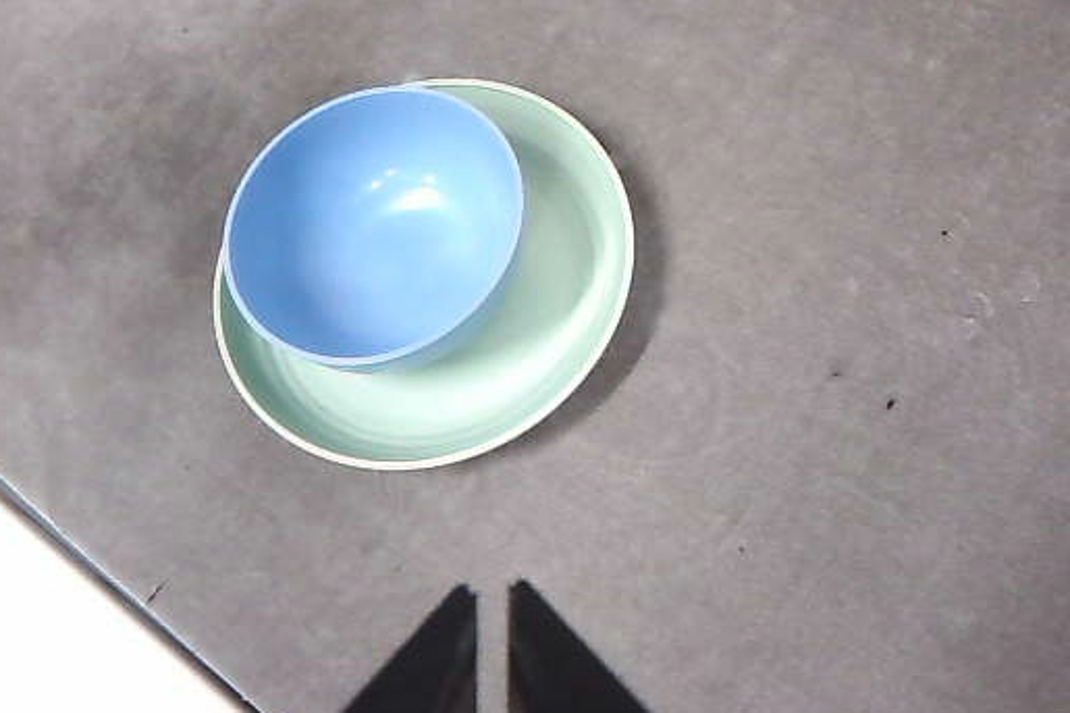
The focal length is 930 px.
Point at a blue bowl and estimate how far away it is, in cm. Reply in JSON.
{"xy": [377, 215], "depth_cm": 45.9}
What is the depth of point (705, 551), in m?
0.381
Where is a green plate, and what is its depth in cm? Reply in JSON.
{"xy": [456, 408], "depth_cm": 42.1}
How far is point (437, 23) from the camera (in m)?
0.516
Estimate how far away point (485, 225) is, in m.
0.439
